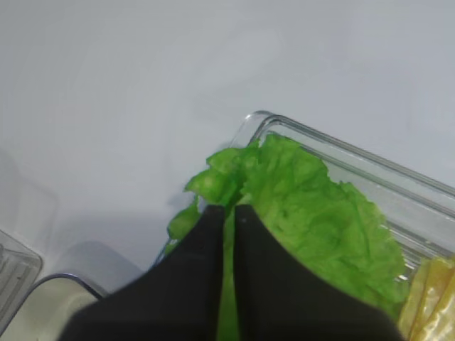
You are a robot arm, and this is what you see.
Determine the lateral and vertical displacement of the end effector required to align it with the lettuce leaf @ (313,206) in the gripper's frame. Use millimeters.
44 mm to the right; 21 mm down
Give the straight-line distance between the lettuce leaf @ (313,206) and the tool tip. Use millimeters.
73 mm
